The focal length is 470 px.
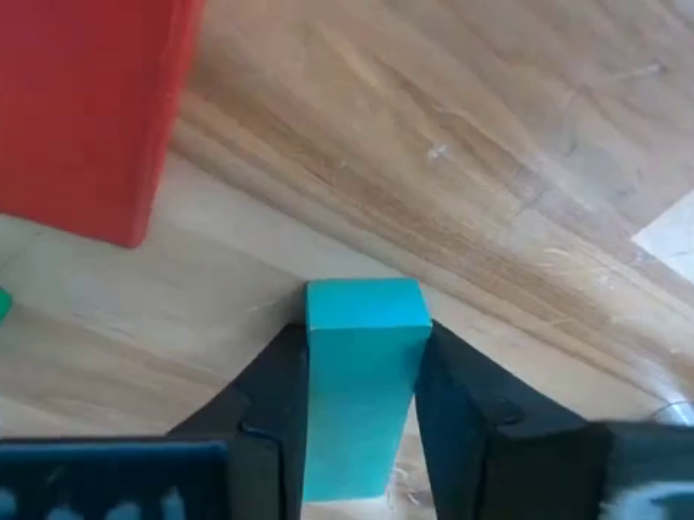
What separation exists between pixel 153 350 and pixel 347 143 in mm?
71

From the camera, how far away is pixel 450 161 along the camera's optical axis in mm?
90

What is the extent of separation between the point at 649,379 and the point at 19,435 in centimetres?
18.3

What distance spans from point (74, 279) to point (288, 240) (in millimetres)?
47

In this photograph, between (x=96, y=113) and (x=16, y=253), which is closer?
(x=96, y=113)

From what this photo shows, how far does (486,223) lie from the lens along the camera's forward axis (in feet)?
0.327

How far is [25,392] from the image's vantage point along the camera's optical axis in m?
0.117

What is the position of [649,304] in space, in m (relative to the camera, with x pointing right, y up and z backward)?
(0.075, -0.011, -0.121)

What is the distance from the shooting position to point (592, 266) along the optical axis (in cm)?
11.0

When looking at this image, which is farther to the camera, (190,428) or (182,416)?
(182,416)

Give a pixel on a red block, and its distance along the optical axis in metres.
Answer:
(58, 107), 0.060 metres

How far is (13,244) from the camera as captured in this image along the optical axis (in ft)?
0.295

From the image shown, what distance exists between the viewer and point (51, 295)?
0.099 m

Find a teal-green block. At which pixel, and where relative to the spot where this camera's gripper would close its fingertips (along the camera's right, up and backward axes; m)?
(365, 367), offset (0.001, -0.003, 0.012)

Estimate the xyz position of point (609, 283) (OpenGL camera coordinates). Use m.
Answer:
(0.062, -0.006, -0.115)

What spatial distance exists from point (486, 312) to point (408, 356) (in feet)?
0.101

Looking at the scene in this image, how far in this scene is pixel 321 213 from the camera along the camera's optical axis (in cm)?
9.4

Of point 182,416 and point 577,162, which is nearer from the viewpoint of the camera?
point 577,162

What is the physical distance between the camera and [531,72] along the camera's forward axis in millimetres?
81
